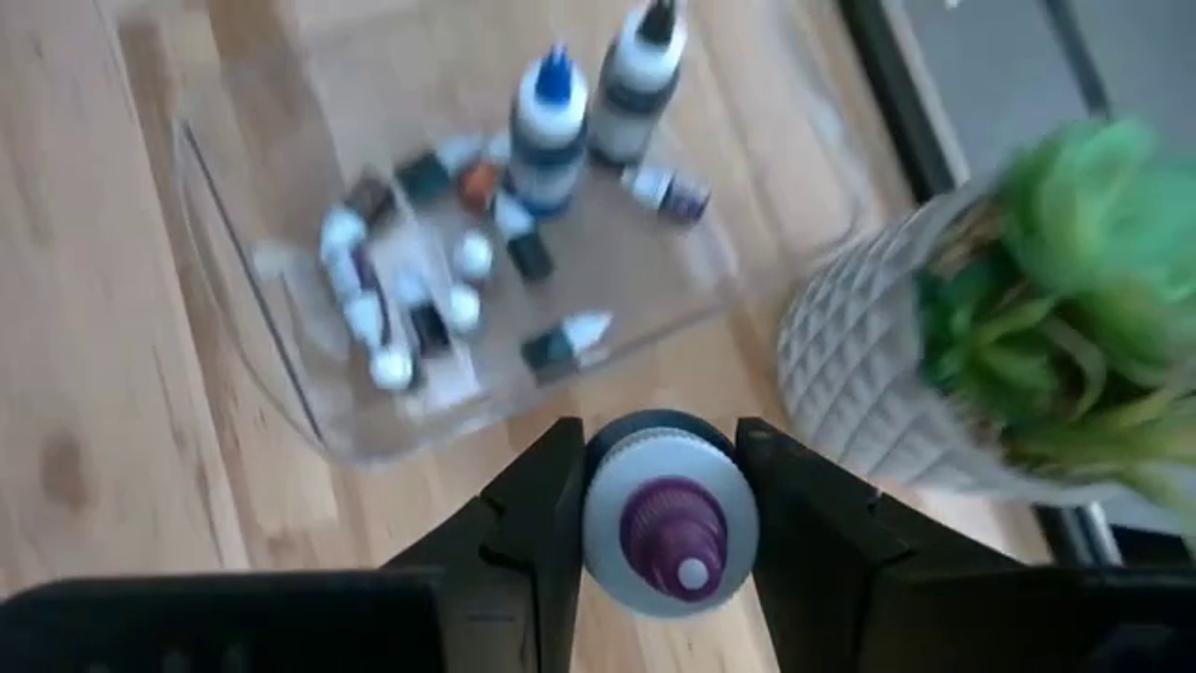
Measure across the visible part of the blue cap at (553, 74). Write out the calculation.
Physical size ≈ 2.1 cm
Edges: (553, 45), (553, 103)
Size in pixels = 103 − 45 = 58 px
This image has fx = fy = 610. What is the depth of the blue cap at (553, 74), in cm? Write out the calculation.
Depth = focal length × physical size / size in pixels = 610 × 2.1 / 58 = 22.1 cm
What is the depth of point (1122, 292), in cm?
19.5
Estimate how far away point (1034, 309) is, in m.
0.200
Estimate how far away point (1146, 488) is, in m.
0.188
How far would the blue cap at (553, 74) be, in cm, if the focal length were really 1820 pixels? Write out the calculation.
Depth = focal length × physical size / size in pixels = 1820 × 2.1 / 58 = 65.9 cm
